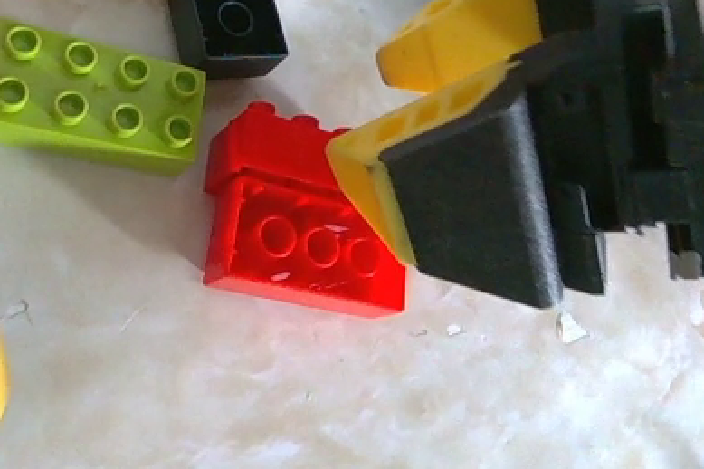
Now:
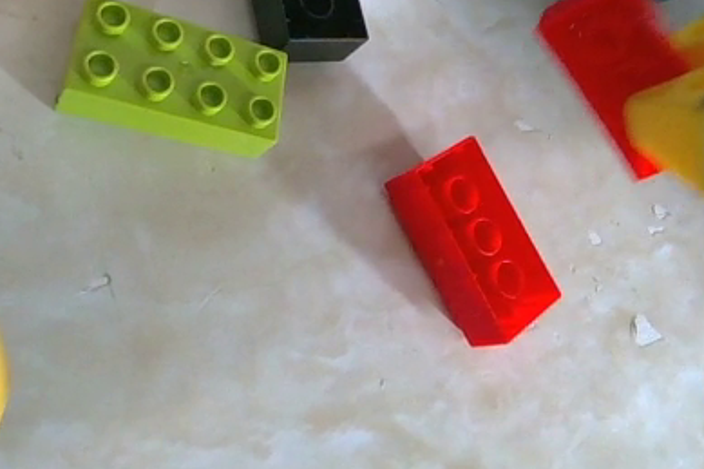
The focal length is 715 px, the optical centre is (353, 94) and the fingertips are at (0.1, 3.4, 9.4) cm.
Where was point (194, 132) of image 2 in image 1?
[111, 154]
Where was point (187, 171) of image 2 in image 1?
[105, 193]
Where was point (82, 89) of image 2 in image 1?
out of view
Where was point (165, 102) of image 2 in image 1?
[79, 126]
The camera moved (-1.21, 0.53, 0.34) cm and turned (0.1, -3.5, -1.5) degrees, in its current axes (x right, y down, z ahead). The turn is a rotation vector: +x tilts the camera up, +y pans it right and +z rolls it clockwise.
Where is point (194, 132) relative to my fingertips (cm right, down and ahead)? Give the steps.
Same point in image 1: (111, 154)
Lens distortion: small
With the camera's turn undone = (111, 154) rotated by (-0.1, 3.5, 1.5) degrees = (157, 148)
Parallax in x = 157 − 194 = -37 px
Pixels from centre = 157 − 353 = -196 px
Depth = (focal length × move right − pixels from centre × move ahead) / parallax = (715 × (-1.21) − (-196) × 0.34) / (-37) = (-865.15 − (-66.64)) / (-37) = -798.51 / (-37) = 21.6 cm
Right of the camera = (x − centre x) × depth / focal length = (194 − 353) × 21.6 / 715 = -4.8 cm
Down from the camera = (y − centre y) × depth / focal length = (132 − 94) × 21.6 / 715 = 1.1 cm
Offset = (right, down, depth) − fingertips = (-4.8, 1.1, 21.6) − (0.1, 3.4, 9.4) = (-4.9, -2.3, 12.2) cm
Between the fingers? no
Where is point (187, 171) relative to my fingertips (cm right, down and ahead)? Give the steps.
Same point in image 1: (105, 193)
Lens distortion: small
With the camera's turn undone = (105, 193) rotated by (-0.1, 3.5, 1.5) degrees = (150, 187)
Parallax in x = 150 − 187 = -37 px
Pixels from centre = 150 − 353 = -203 px
Depth = (focal length × move right − pixels from centre × move ahead) / parallax = (715 × (-1.21) − (-203) × 0.34) / (-37) = (-865.15 − (-69.02)) / (-37) = -796.13 / (-37) = 21.5 cm
Right of the camera = (x − centre x) × depth / focal length = (187 − 353) × 21.5 / 715 = -5.0 cm
Down from the camera = (y − centre y) × depth / focal length = (171 − 94) × 21.5 / 715 = 2.3 cm
Offset = (right, down, depth) − fingertips = (-5.0, 2.3, 21.5) − (0.1, 3.4, 9.4) = (-5.1, -1.1, 12.1) cm
Between the fingers? no
